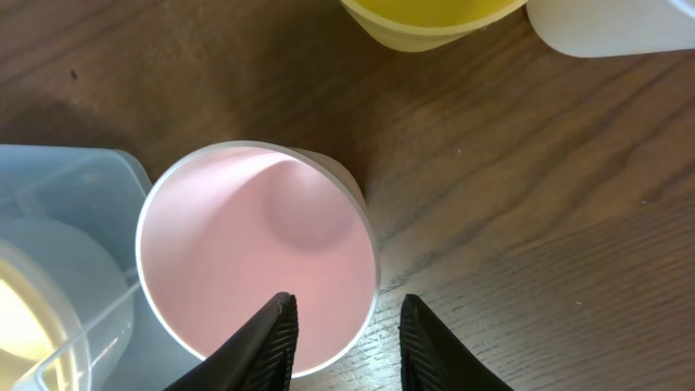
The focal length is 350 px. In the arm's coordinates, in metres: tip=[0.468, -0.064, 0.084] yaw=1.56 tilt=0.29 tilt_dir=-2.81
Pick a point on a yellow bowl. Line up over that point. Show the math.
Yellow bowl: pixel (406, 34)
Going straight down, the gripper lands at: (350, 292)
Error right in the picture ≈ 0.015 m
Error up in the picture ≈ 0.077 m
Picture right, in the arm's axes = (cos(yaw), sin(yaw)) = (cos(1.56), sin(1.56)) = (0.011, 1.000)
Picture up, in the arm's axes = (-sin(yaw), cos(yaw)) = (-1.000, 0.011)
Move = error right * picture right + error up * picture up = 0.015 * (0.011, 1.000) + 0.077 * (-1.000, 0.011) = (-0.077, 0.016) m
Goal = tip + move = (0.468, -0.064) + (-0.077, 0.016) = (0.391, -0.048) m
Length of the move = sqrt((-0.077)^2 + 0.016^2) = 0.079 m
Lined up before the move (within 0.02 m)? 0.079 >= 0.02, so no
